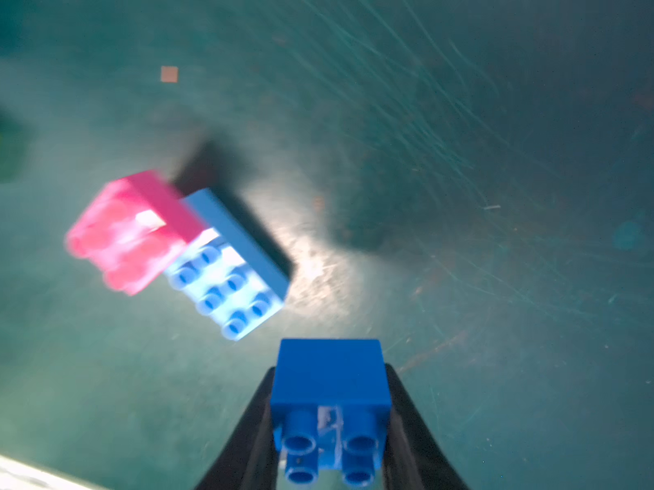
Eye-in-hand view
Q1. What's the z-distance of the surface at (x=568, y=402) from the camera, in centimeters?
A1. 16 centimeters

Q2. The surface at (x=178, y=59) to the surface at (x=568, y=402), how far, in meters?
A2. 0.26 meters

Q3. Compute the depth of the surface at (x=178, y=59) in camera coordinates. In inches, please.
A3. 4 inches

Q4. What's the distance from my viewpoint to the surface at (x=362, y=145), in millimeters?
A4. 122 millimeters

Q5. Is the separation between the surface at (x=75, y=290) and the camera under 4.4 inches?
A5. Nope

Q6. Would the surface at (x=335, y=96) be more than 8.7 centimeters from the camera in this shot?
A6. Yep

